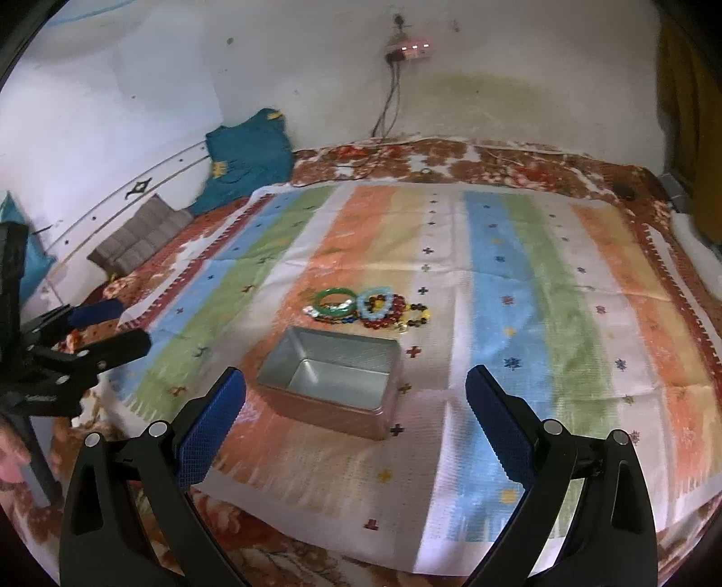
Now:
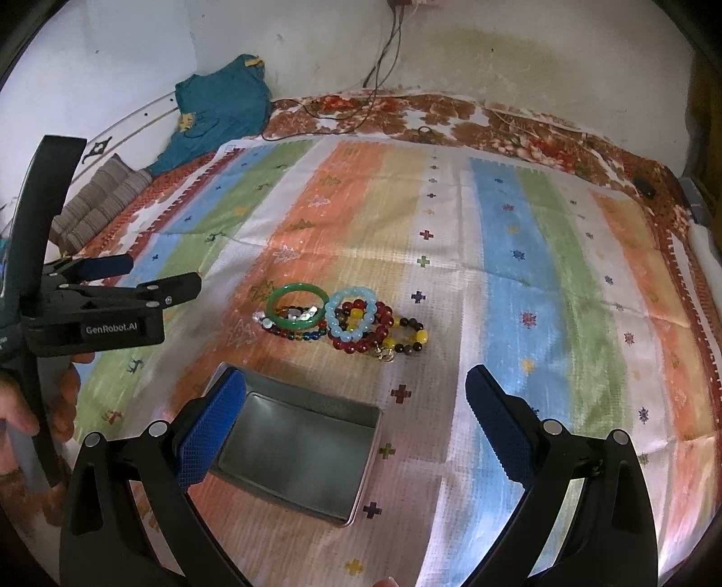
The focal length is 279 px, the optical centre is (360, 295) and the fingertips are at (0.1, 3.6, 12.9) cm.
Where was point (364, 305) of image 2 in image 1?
[384, 298]
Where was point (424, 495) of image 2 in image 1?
[435, 414]
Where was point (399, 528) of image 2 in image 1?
[417, 439]
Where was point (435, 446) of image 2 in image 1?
[440, 381]
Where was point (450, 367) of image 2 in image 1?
[447, 332]
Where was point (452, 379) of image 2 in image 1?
[449, 339]
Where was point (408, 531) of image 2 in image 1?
[424, 441]
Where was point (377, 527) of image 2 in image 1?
[401, 440]
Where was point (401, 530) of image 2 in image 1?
[419, 441]
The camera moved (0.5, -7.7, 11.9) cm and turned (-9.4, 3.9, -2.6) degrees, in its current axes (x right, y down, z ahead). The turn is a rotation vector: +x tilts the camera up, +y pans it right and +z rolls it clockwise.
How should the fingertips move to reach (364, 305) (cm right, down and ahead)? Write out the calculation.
Same point in image 1: (384, 298)
Lens distortion: small
Corrected for the turn = (384, 298) rotated by (9.4, -3.9, 2.6) degrees = (366, 253)
Disparity in y = 253 - 305 = -52 px
Pixels from centre = 253 - 295 = -42 px
Depth = (focal length * move down - pixels from centre * move ahead) / disparity = (279 * (-7.7) - (-42) * 11.9) / (-52) = (-2148.3 - (-499.8)) / (-52) = -1648.5 / (-52) = 31.7 cm
Right of the camera = (x - centre x) * depth / focal length = (364 - 360) * 31.7 / 279 = 0.5 cm
Down from the camera = (y - centre y) * depth / focal length = (305 - 295) * 31.7 / 279 = 1.1 cm
Offset = (right, down, depth) - fingertips = (0.5, 1.1, 31.7) - (0.1, 3.6, 12.9) = (0.4, -2.5, 18.8) cm
Is that point where the fingertips would close? no
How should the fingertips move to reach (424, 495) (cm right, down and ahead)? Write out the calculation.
Same point in image 1: (435, 414)
Lens distortion: too large to triangulate
Depth ≈ 18.0 cm
Right of the camera ≈ 5.2 cm
Down from the camera ≈ 16.3 cm
Offset = (right, down, depth) - fingertips = (5.2, 16.3, 18.0) - (0.1, 3.6, 12.9) = (5.1, 12.7, 5.1) cm
Is that point where the fingertips would close? no
